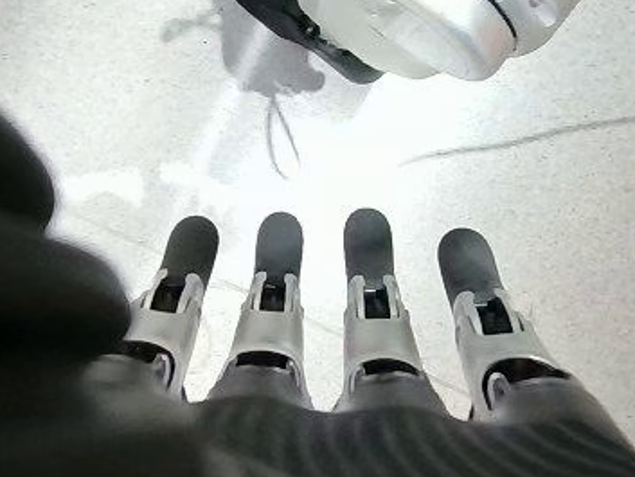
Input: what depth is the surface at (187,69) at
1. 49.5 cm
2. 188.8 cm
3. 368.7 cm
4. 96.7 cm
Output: 1
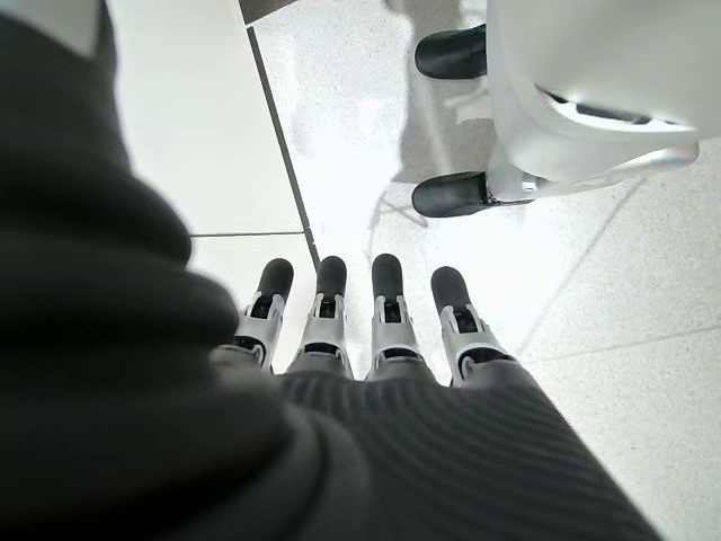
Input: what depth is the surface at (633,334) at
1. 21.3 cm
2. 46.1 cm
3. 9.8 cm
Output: 2
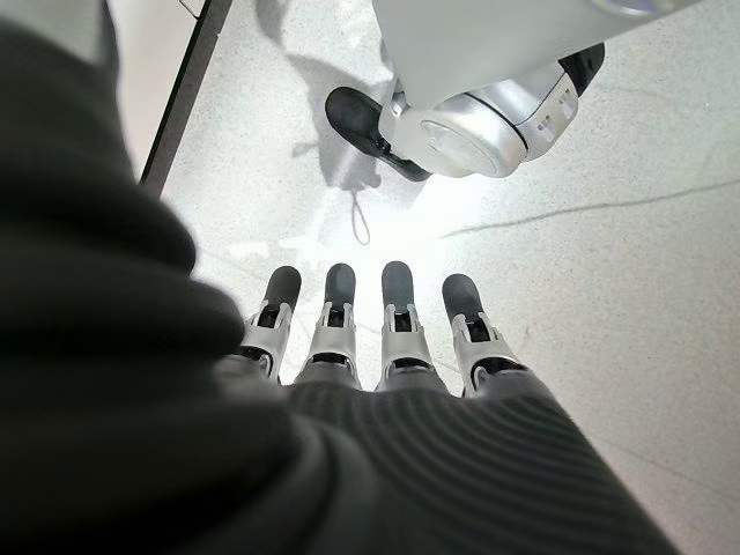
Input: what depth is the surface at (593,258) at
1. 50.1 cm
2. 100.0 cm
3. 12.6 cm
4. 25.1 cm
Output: 1
